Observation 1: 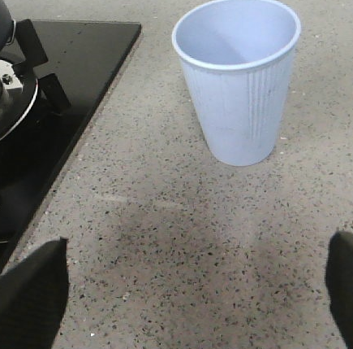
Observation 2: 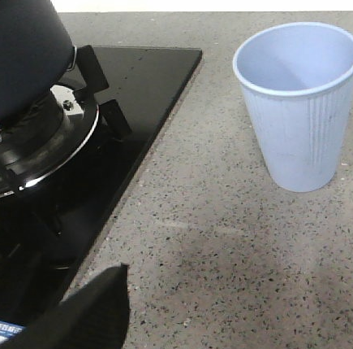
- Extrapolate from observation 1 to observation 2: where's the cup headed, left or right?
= right
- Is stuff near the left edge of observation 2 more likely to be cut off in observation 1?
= yes
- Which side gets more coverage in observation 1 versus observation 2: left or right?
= right
